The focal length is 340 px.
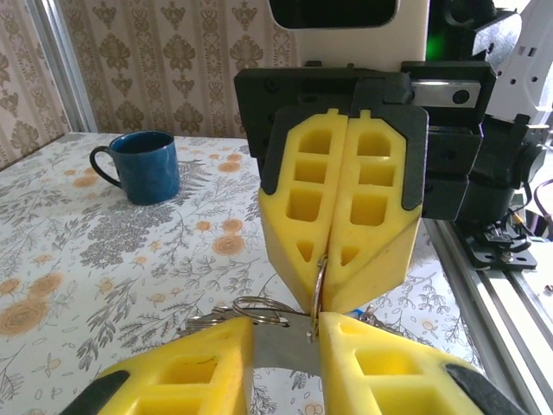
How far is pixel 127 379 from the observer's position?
0.204 feet

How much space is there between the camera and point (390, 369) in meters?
0.074

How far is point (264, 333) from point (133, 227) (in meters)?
0.395

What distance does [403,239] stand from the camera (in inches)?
3.82

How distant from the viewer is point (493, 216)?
0.418 metres

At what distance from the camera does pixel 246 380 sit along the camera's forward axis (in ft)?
0.279

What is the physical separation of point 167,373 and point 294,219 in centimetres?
6.0

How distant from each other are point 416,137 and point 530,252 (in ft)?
1.339

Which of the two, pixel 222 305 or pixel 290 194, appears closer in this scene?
pixel 290 194

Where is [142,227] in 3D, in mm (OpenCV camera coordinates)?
(-184, 26, 450)

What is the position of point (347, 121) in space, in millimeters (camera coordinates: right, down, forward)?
(23, -30, 116)

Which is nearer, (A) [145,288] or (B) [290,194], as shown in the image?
(B) [290,194]

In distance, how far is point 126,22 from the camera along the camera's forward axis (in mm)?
662

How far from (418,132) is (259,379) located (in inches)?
9.54

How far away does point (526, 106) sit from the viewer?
33.8 centimetres

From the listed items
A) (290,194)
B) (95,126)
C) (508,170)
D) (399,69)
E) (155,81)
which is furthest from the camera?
(95,126)

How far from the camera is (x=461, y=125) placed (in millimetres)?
139

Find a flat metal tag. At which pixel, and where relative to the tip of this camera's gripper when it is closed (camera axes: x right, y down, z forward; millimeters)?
[281, 347], offset (-1, 10, 13)
